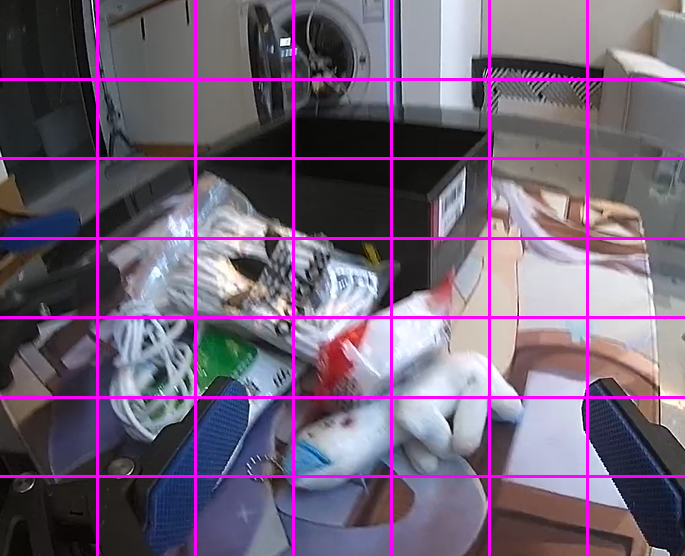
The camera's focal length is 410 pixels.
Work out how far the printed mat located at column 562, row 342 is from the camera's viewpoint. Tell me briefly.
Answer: About 189 millimetres.
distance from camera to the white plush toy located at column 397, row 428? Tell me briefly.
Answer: The depth is 143 millimetres.
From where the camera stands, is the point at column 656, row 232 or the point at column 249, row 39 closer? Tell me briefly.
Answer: The point at column 656, row 232 is closest.
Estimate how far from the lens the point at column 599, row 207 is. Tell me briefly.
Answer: I'd estimate 296 millimetres.
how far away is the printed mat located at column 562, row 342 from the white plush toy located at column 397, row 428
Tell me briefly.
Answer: 108 millimetres
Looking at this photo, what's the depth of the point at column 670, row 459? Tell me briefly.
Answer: Maybe 56 millimetres.
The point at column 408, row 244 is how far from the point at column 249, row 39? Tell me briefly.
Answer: Just about 1349 millimetres.
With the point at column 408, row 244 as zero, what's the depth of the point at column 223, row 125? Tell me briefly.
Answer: The point at column 223, row 125 is 1554 millimetres farther back.
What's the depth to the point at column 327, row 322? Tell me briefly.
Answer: 182 millimetres, roughly.
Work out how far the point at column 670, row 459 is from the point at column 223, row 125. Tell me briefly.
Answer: My estimate is 1953 millimetres.
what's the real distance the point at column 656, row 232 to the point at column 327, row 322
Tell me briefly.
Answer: Roughly 282 millimetres in a straight line.
